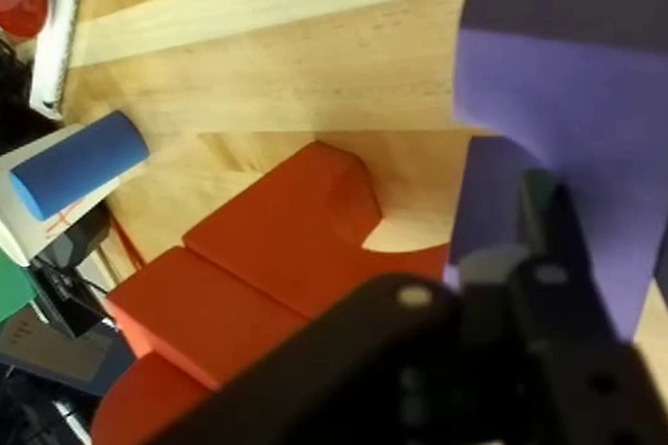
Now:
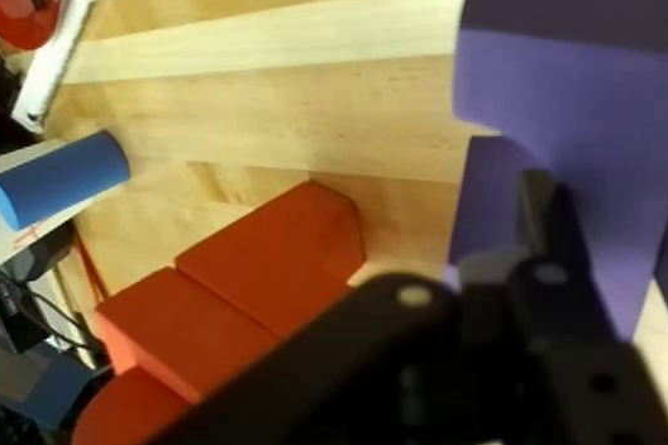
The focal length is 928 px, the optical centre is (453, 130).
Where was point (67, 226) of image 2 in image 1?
[100, 209]
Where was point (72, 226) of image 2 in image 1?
[105, 209]
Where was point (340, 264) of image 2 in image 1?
[352, 228]
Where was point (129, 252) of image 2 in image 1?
[161, 228]
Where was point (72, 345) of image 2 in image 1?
hidden
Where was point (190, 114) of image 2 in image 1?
[192, 85]
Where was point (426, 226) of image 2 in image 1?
[436, 178]
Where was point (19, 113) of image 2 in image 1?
[35, 101]
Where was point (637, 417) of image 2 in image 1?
on the gripper
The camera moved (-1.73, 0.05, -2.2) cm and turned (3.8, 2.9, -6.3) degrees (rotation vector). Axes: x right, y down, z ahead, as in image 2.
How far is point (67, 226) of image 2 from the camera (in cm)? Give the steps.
In image 1: (100, 209)
Lens distortion: small
Without the rotation = (100, 209) rotated by (-3.8, -2.9, 6.3) degrees = (32, 231)
Shift in x = 32 − 67 = -35 px
Pixels from centre = 32 − 453 = -421 px
Depth = (focal length × move right − pixels from centre × move ahead) ÷ shift = (928 × (-1.73) − (-421) × (-2.2)) ÷ (-35) = (-1605.44 − 926.2) ÷ (-35) = -2531.64 ÷ (-35) = 72.3 cm
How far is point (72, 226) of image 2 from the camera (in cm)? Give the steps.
In image 1: (105, 209)
Lens distortion: small
Without the rotation = (105, 209) rotated by (-3.8, -2.9, 6.3) degrees = (38, 231)
Shift in x = 38 − 72 = -34 px
Pixels from centre = 38 − 453 = -415 px
Depth = (focal length × move right − pixels from centre × move ahead) ÷ shift = (928 × (-1.73) − (-415) × (-2.2)) ÷ (-34) = (-1605.44 − 913) ÷ (-34) = -2518.44 ÷ (-34) = 74.1 cm
